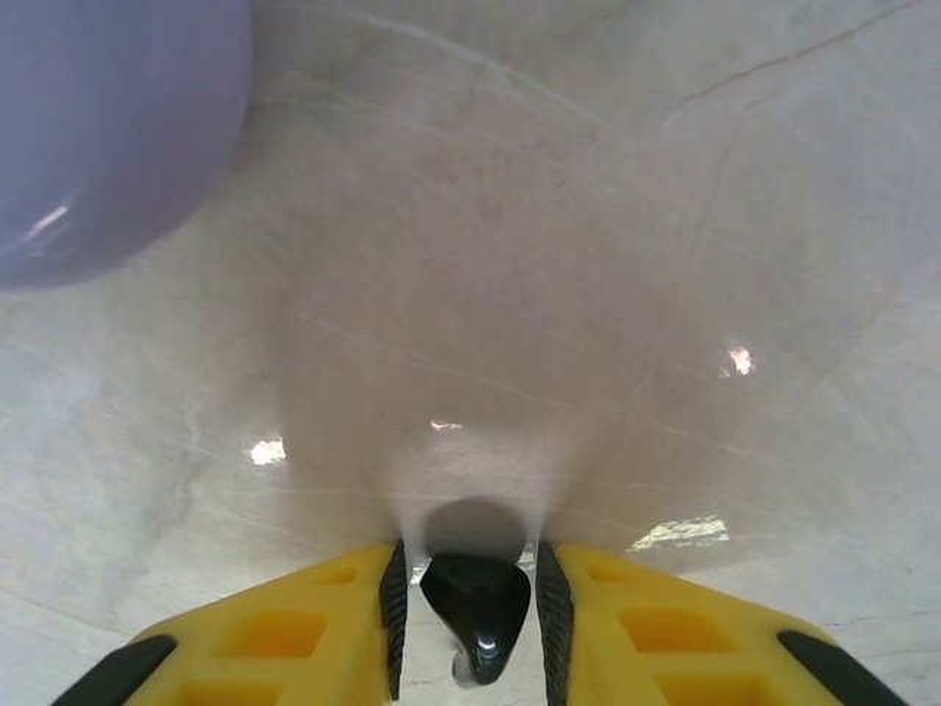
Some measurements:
[request] To push the lilac case at 88,133 off the farther of the photo's left and right edges, which side of it do I poke, left or right?
[reply] left
[request] If air were blown at the lilac case at 88,133 from the outside inward toward the photo's middle, which way would the lilac case at 88,133 be pushed, left or right?
[reply] right
